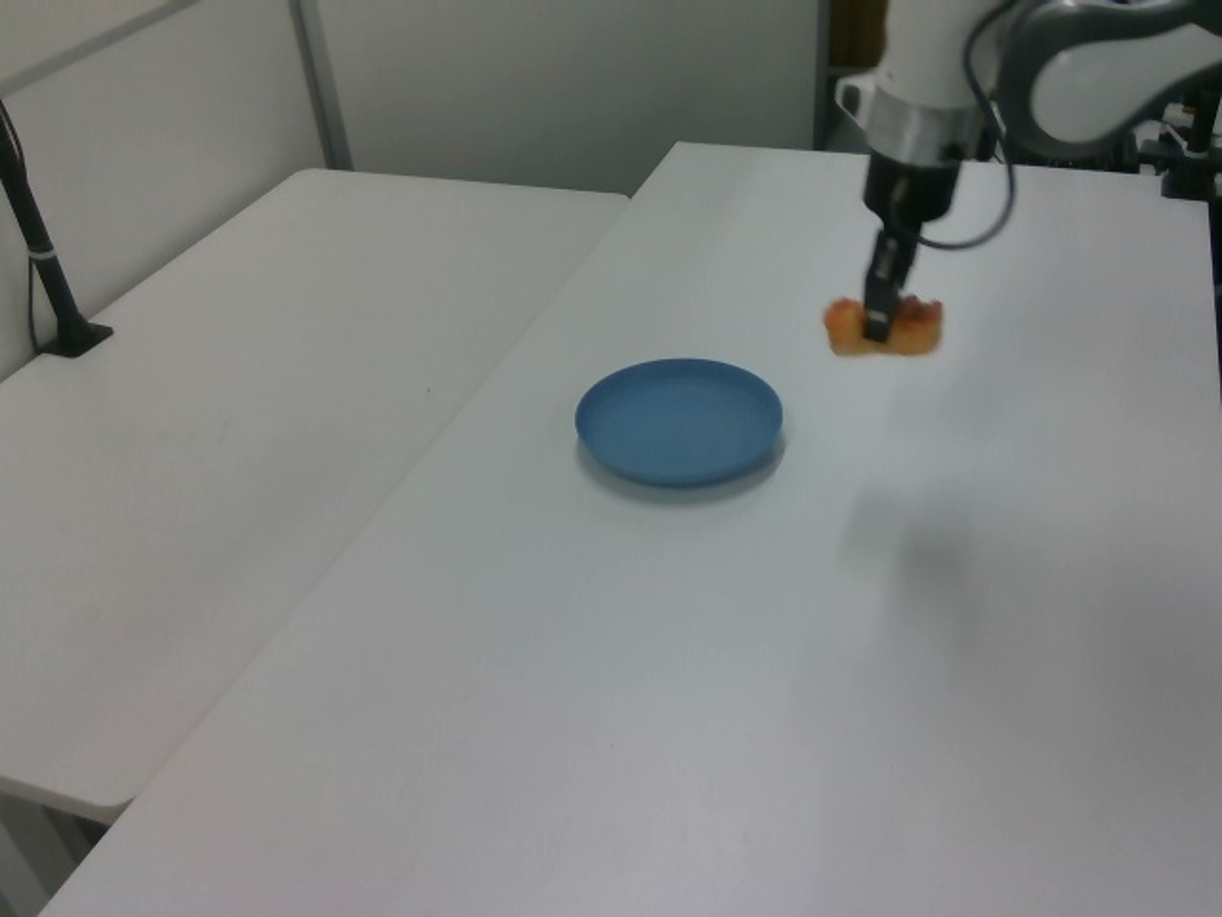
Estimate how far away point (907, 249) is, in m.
0.991
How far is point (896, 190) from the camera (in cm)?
93.9
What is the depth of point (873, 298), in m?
1.008
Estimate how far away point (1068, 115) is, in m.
0.777
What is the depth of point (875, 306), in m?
1.008
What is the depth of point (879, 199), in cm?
95.4
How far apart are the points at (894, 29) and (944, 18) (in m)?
0.042
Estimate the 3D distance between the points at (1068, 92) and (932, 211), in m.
0.188
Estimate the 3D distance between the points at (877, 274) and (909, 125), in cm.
12.5
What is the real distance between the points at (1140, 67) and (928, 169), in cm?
19.4
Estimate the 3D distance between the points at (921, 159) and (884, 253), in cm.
8.8
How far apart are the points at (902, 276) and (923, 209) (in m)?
0.073
